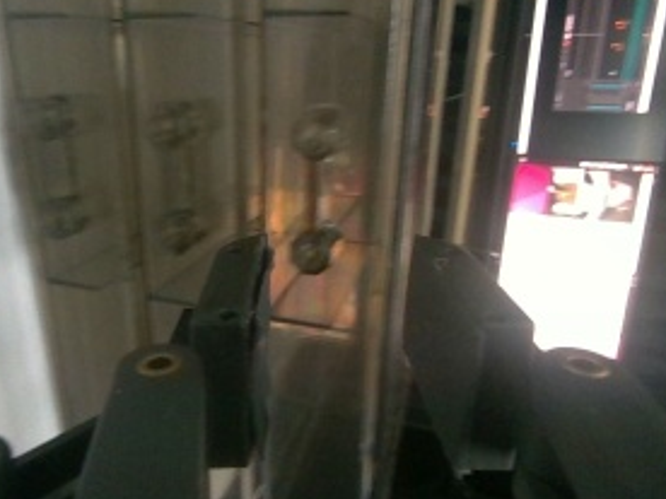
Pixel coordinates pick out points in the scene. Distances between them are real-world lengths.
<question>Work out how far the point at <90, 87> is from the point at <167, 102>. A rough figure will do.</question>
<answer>I'd say 2 centimetres.</answer>
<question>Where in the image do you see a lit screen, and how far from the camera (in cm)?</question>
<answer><609, 37>, 145 centimetres</answer>
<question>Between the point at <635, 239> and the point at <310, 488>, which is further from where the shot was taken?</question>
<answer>The point at <635, 239> is the farther one.</answer>
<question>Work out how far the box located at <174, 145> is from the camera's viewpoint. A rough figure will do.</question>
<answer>Depth: 12 centimetres.</answer>
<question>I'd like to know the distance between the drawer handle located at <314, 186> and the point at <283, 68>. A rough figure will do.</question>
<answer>Best guess: 2 centimetres.</answer>
